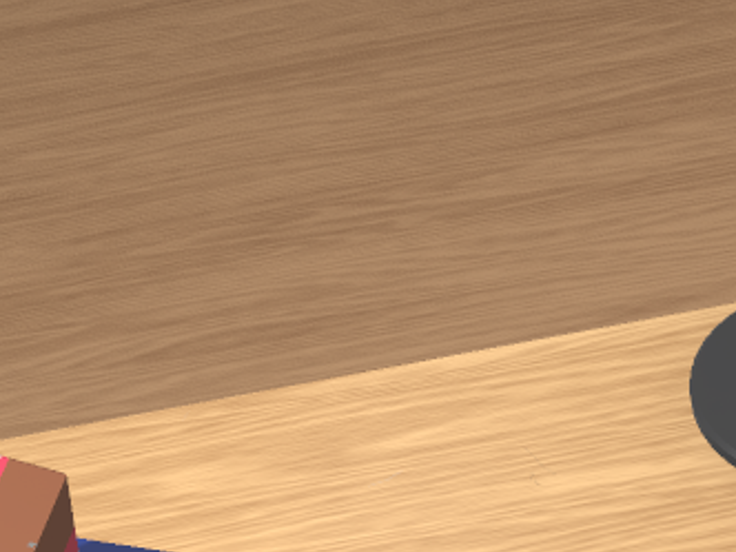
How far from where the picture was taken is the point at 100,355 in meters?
2.321

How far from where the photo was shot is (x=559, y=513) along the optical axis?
3.000ft

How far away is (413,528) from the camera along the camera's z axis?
92.9 cm

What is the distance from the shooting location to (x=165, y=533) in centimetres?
96.6
